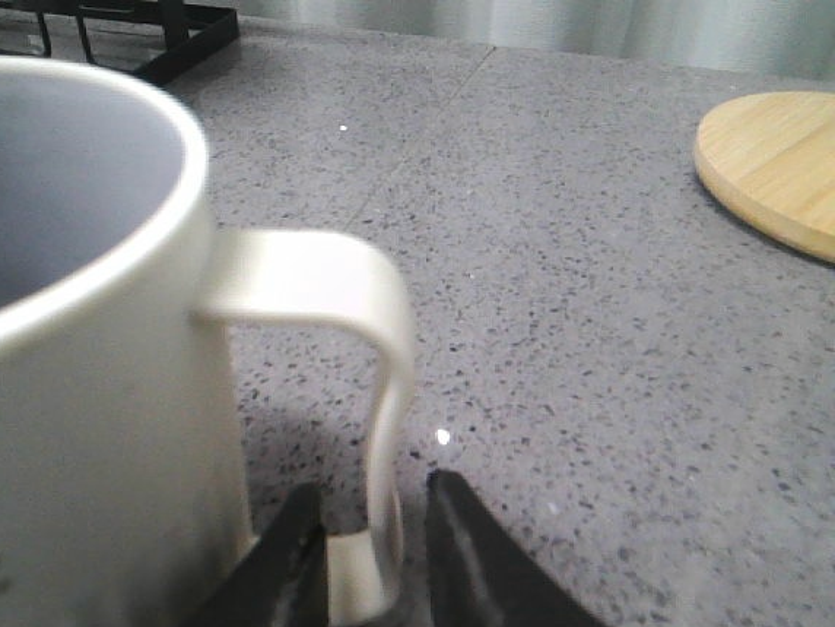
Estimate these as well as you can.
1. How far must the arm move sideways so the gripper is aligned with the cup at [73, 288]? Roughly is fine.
left 3 centimetres
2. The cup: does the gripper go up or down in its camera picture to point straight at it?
up
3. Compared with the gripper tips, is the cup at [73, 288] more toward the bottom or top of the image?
top
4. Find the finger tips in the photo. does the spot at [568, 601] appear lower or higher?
lower
